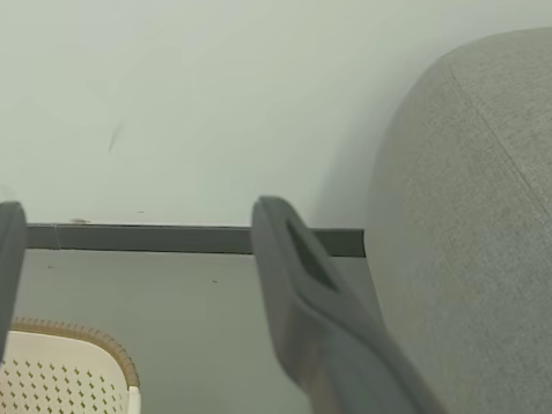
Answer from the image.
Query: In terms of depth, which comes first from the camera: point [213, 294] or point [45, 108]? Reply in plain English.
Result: Point [45, 108] sits closer.
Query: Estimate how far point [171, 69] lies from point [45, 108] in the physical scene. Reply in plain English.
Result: Best guess: 15.8 cm.
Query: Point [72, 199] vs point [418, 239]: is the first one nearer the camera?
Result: no
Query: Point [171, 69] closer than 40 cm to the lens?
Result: no
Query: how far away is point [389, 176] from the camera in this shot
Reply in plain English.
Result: Depth: 56.7 cm.
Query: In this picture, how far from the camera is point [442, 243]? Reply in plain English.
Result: It's about 43.5 cm away.
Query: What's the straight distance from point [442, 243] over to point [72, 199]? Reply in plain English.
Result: approx 46.6 cm
